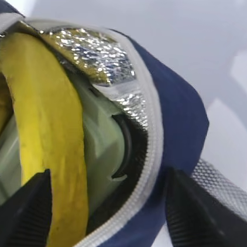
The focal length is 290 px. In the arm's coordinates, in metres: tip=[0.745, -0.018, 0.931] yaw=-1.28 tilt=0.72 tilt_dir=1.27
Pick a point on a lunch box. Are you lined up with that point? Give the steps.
Lunch box: pixel (100, 144)
Spot straight below the gripper: (199, 156)
Gap right in the picture ≈ -0.043 m
Gap up in the picture ≈ 0.012 m
Picture right, in the arm's axes = (cos(yaw), sin(yaw)) = (cos(-1.28), sin(-1.28)) = (0.287, -0.958)
Picture up, in the arm's axes = (-sin(yaw), cos(yaw)) = (0.958, 0.287)
Move = gap right × picture right + gap up × picture up = -0.043 × (0.287, -0.958) + 0.012 × (0.958, 0.287) = (-0.001, 0.045) m
Goal = tip + move = (0.745, -0.018) + (-0.001, 0.045) = (0.744, 0.027) m
Length of the move = √((-0.001)² + 0.045²) = 0.045 m
Lined up (within 0.02 m)? 0.045 ≥ 0.02, so no
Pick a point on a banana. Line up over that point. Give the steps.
Banana: pixel (47, 146)
Spot straight below the gripper: (199, 156)
Gap right in the picture ≈ -0.057 m
Gap up in the picture ≈ 0.013 m
Picture right, in the arm's axes = (cos(yaw), sin(yaw)) = (cos(-1.28), sin(-1.28)) = (0.287, -0.958)
Picture up, in the arm's axes = (-sin(yaw), cos(yaw)) = (0.958, 0.287)
Move = gap right × picture right + gap up × picture up = -0.057 × (0.287, -0.958) + 0.013 × (0.958, 0.287) = (-0.004, 0.058) m
Goal = tip + move = (0.745, -0.018) + (-0.004, 0.058) = (0.741, 0.040) m
Length of the move = √((-0.004)² + 0.058²) = 0.058 m
Already lined up (within 0.02 m)? 0.058 ≥ 0.02, so no
